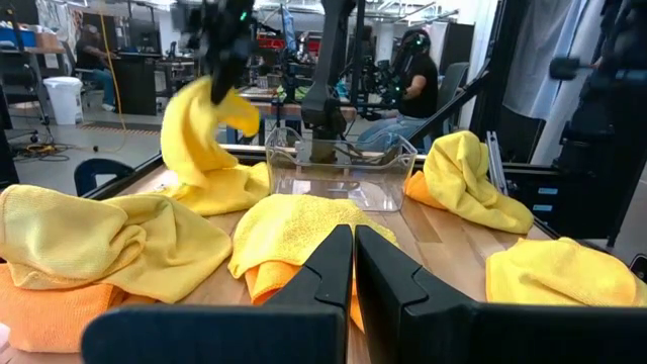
what's the in-plane offset to the yellow towel at pixel <131, 242> from the tool tip's line
[m]
=> 0.209 to the left, then 0.113 down
Vertical offset of the orange cloth at pixel <45, 316> w.r.t. gripper axis, tool frame. [m]
=> 0.135 down
Horizontal alignment with the orange cloth at pixel <45, 316> requires moving which way, left or right?
=> left
How far must you still advance to be level with the yellow towel at pixel <131, 242> (m)? Digits only.
=> 0.194
